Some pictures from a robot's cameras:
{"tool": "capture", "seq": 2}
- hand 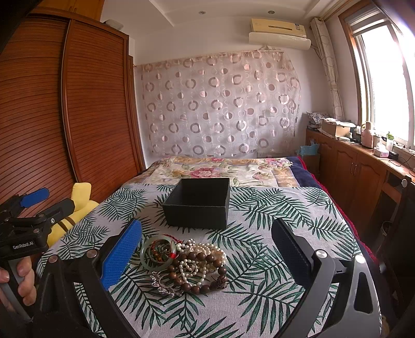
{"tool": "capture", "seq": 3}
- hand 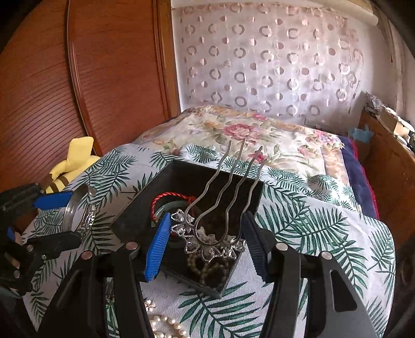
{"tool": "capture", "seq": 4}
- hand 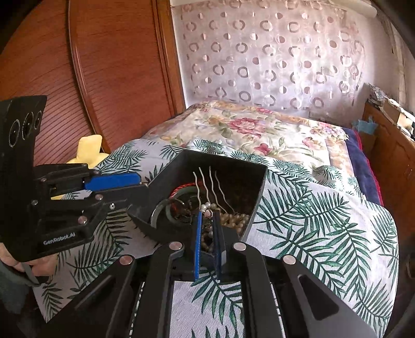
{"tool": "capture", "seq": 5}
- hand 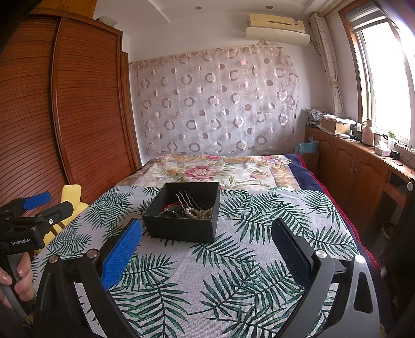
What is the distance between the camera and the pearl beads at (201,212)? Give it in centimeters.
29.8 centimeters.

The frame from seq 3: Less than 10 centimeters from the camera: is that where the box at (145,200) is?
No.

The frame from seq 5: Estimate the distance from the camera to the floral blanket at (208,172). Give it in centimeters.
126.0 centimeters.

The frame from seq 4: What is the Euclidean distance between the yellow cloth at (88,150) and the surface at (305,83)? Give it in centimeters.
204.0 centimeters.

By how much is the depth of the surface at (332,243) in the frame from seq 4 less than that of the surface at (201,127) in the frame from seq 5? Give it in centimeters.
197.0 centimeters.

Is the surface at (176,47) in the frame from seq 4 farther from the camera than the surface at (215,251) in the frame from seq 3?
Yes.

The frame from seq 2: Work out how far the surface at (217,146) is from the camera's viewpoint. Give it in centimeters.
224.1 centimeters.

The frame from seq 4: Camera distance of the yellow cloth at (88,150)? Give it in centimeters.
51.3 centimeters.

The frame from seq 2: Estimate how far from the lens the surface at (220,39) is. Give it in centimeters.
161.9 centimeters.

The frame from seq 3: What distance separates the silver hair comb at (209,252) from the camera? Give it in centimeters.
10.3 centimeters.

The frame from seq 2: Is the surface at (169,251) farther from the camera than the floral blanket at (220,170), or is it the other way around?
The floral blanket at (220,170).

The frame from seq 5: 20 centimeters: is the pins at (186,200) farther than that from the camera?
Yes.

